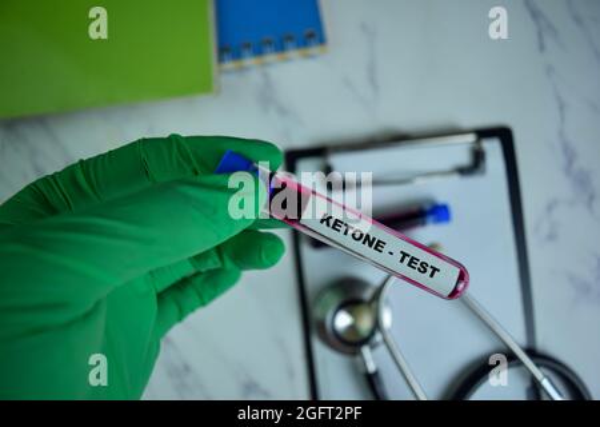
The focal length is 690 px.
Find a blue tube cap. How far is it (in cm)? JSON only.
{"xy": [235, 163], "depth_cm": 29.2}
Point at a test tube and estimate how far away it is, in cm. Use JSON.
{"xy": [355, 231], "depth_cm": 28.3}
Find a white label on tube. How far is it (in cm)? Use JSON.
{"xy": [379, 246], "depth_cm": 28.5}
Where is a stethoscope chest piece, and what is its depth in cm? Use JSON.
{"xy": [348, 315], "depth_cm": 37.0}
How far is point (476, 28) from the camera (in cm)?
37.7
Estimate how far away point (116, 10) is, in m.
0.377
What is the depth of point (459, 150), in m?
0.379
